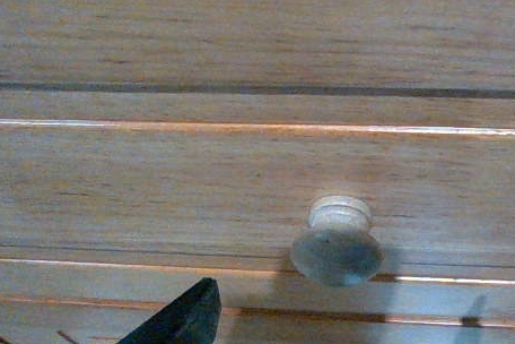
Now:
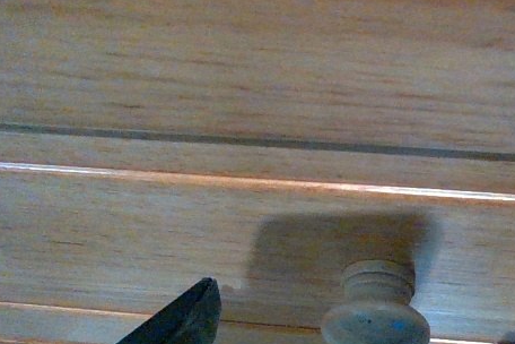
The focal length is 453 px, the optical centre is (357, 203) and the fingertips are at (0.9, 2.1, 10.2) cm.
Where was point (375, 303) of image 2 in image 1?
[333, 227]
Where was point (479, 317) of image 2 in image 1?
[433, 249]
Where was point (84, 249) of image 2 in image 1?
[88, 199]
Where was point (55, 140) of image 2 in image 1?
[59, 97]
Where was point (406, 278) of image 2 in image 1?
[361, 210]
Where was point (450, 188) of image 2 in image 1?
[386, 123]
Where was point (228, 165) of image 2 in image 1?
[203, 112]
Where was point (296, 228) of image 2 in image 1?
[264, 167]
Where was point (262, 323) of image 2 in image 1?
[252, 267]
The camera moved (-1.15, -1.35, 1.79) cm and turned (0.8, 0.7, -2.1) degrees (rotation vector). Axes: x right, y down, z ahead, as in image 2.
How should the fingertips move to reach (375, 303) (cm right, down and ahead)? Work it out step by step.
Same point in image 1: (333, 227)
Lens distortion: small
Without the rotation = (333, 227) rotated by (-0.8, -0.7, 2.1) degrees = (326, 232)
Disparity in y = 232 - 303 = -71 px
Pixels from centre = 232 - 203 = 29 px
Depth = (focal length * move down - pixels from centre * move ahead) / disparity = (453 * (-1.35) - 29 * 1.79) / (-71) = (-611.55 - 51.91) / (-71) = -663.46 / (-71) = 9.3 cm
Right of the camera = (x - centre x) * depth / focal length = (375 - 357) * 9.3 / 453 = 0.4 cm
Down from the camera = (y - centre y) * depth / focal length = (303 - 203) * 9.3 / 453 = 2.1 cm
Offset = (right, down, depth) - fingertips = (0.4, 2.1, 9.3) - (0.9, 2.1, 10.2) = (-0.5, 0.0, -0.9) cm
Would the fingertips close on that exact spot? yes
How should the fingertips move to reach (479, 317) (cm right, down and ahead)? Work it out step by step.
Same point in image 1: (433, 249)
Lens distortion: small
Without the rotation = (433, 249) rotated by (-0.8, -0.7, 2.1) degrees = (426, 258)
Disparity in y = 258 - 317 = -59 px
Pixels from centre = 258 - 203 = 55 px
Depth = (focal length * move down - pixels from centre * move ahead) / disparity = (453 * (-1.35) - 55 * 1.79) / (-59) = (-611.55 - 98.45) / (-59) = -710 / (-59) = 12.0 cm
Right of the camera = (x - centre x) * depth / focal length = (479 - 357) * 12.0 / 453 = 3.2 cm
Down from the camera = (y - centre y) * depth / focal length = (317 - 203) * 12.0 / 453 = 3.0 cm
Offset = (right, down, depth) - fingertips = (3.2, 3.0, 12.0) - (0.9, 2.1, 10.2) = (2.3, 0.9, 1.8) cm
Would the fingertips close on that exact spot? maybe
